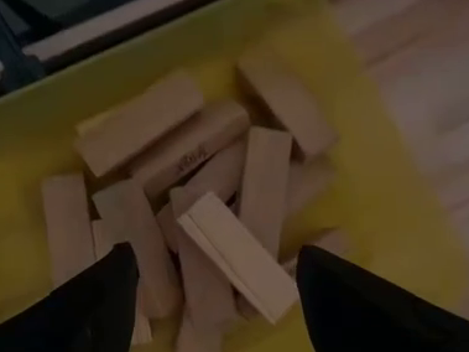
To get the tan wooden block at (121, 200) out of the picture by the shortest sideways route, do I slide it left or right?
=> Left.
From the camera's view, which way would the tan wooden block at (121, 200) have to be slid to move it away from the gripper, right or left?
=> Left.
